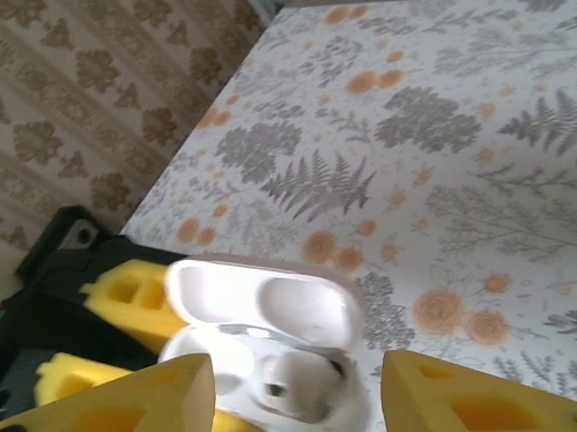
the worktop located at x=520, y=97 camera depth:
45.0 cm
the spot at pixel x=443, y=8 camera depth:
57.9 cm
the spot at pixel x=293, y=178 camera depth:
56.6 cm
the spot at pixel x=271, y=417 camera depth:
11.1 cm
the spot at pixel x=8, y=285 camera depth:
16.2 cm
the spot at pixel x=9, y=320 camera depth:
14.7 cm
